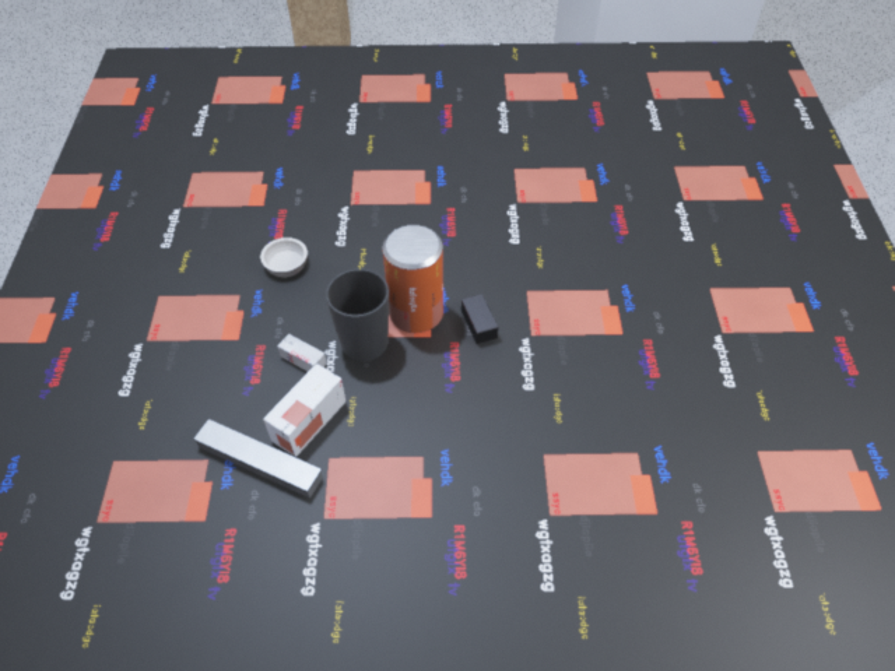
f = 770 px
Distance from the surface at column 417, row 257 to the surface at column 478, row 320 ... 12 cm
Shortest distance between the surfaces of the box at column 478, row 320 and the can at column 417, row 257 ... 2 cm
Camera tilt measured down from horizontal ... 53 deg
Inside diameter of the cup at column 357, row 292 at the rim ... 6 cm
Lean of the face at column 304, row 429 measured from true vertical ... 1 deg
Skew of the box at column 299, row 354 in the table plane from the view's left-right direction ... 32 deg
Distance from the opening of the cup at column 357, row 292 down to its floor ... 8 cm
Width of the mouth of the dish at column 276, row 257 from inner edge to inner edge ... 5 cm
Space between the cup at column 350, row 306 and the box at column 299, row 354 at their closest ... 2 cm
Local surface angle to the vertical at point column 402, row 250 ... 90 deg
